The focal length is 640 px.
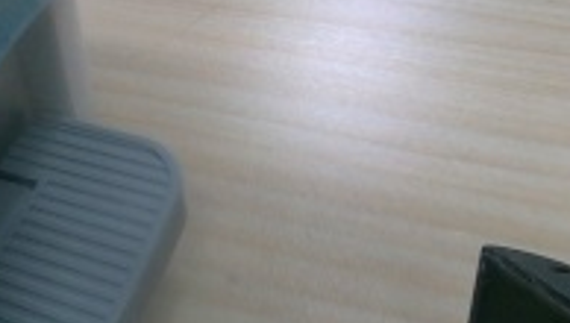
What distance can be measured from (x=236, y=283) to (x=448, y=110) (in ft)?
0.264

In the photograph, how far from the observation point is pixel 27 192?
0.116 m

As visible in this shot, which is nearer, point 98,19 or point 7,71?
point 7,71

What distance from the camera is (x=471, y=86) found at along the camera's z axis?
19.5cm

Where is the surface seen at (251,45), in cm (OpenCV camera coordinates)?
(-1.1, -3.5, 20.2)

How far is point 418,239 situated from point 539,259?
0.065 m

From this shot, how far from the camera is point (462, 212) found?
0.537ft

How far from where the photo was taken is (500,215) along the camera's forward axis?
16.4 centimetres

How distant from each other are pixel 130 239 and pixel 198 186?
5.6 cm

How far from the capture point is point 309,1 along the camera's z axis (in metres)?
0.219

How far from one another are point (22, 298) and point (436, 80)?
0.137 metres

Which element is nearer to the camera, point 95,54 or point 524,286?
point 524,286

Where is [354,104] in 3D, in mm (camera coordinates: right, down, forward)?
(18, -15, 187)

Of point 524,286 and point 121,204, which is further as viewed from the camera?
point 121,204

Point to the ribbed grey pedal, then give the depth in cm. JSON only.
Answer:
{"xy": [60, 309], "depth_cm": 9.6}

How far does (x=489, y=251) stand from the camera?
0.095m

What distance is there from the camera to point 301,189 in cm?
16.5

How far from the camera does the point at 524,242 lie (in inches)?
6.27
